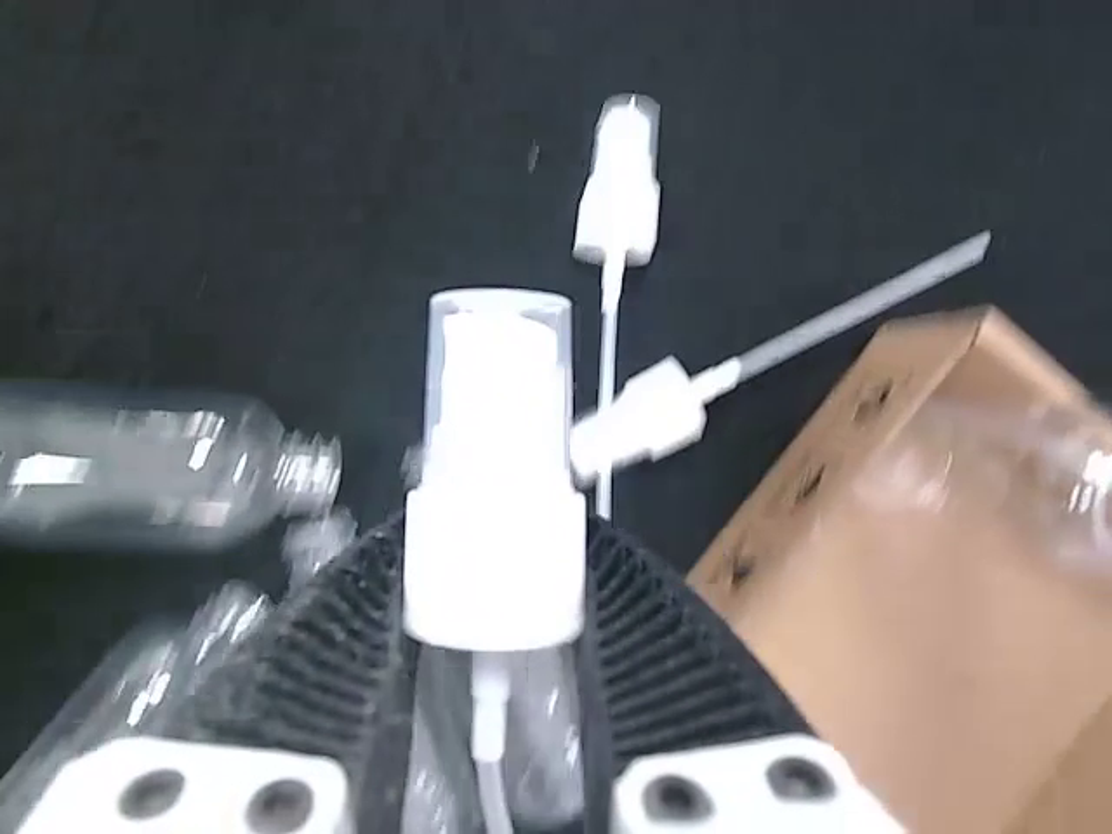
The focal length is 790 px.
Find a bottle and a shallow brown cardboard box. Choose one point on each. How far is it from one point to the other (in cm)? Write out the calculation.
Bottle: pixel (106, 468), depth ≈ 21.6 cm
Shallow brown cardboard box: pixel (944, 655), depth ≈ 26.5 cm
Difference across the image ≈ 26.1 cm
Depth difference = 26.5 - 21.6 = 4.9 cm
Straight-line distance = √(difference across the image² + depth difference²) = √(26.1² + 4.9²) = 26.6 cm
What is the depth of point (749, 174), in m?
0.243
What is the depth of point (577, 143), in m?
0.236
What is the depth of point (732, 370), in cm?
24.7
